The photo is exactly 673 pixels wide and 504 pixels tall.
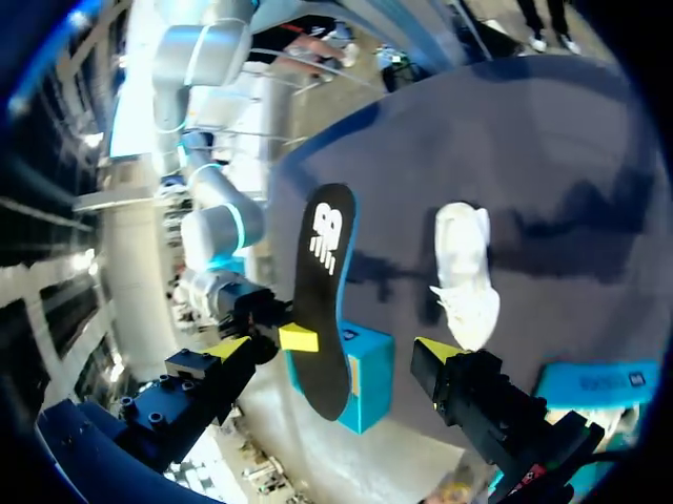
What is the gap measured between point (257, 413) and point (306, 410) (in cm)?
361.2

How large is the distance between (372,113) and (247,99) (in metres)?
2.999

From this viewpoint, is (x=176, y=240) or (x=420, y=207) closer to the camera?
(x=420, y=207)

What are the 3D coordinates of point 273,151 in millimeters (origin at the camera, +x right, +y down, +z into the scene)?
(-761, -1322, 2490)

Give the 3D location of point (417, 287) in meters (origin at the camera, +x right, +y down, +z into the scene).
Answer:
(0.195, 0.070, 0.495)

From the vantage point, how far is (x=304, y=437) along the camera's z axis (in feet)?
10.143

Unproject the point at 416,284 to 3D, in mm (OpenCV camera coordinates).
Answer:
(193, 63, 496)

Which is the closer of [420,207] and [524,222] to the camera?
[524,222]

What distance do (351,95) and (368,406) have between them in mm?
1995

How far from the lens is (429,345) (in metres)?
0.084

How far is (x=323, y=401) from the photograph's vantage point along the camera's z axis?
217 mm

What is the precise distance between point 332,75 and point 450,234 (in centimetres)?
211.0

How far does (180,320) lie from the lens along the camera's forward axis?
597.7cm

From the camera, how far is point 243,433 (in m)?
5.454

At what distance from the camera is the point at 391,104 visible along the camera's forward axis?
1.531ft

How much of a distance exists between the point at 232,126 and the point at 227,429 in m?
8.829

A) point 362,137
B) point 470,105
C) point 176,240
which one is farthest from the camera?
point 176,240

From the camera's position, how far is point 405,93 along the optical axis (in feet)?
1.412

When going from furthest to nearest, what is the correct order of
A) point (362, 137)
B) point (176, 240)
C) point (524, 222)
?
point (176, 240) > point (362, 137) > point (524, 222)

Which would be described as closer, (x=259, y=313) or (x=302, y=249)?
(x=302, y=249)

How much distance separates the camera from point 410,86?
414 mm

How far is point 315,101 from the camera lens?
1805mm

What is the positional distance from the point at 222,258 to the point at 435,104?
57.0 centimetres
